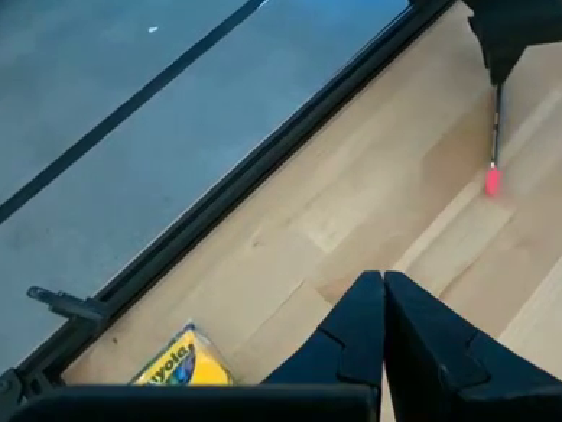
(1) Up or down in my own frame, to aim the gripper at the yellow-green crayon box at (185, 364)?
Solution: Down
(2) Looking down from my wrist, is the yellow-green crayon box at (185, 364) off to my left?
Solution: Yes
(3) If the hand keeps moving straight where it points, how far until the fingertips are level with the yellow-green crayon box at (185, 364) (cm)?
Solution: Around 18.1 cm
